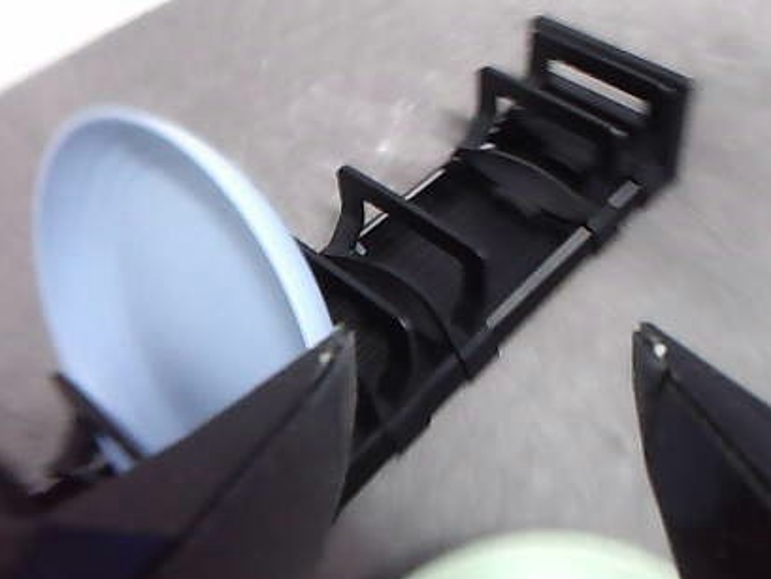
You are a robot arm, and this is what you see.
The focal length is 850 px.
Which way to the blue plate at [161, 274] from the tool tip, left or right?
Left
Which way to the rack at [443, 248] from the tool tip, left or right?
Left
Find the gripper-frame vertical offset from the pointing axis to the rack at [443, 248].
Down: 11.1 cm
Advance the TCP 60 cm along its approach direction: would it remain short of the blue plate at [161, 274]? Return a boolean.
False
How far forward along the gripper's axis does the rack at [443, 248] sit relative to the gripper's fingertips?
Around 27.9 cm
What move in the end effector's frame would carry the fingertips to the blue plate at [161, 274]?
Left: 14.9 cm, down: 10.1 cm and forward: 23.0 cm
